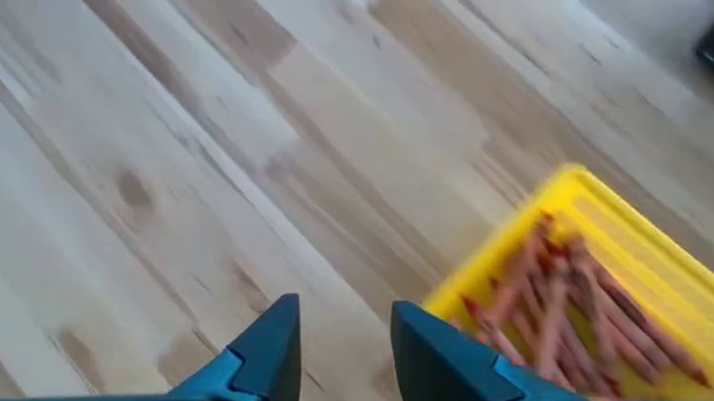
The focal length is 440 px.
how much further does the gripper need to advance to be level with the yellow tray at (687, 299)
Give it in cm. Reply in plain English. The forward offset of the yellow tray at (687, 299) from the gripper's fingertips along the approach axis is 8.9 cm.
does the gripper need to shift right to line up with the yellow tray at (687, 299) Yes.
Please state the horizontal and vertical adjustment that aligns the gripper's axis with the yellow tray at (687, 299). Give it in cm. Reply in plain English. In the tool frame, pointing the fingers straight at the yellow tray at (687, 299) calls for a shift of 16.8 cm right and 4.4 cm down.
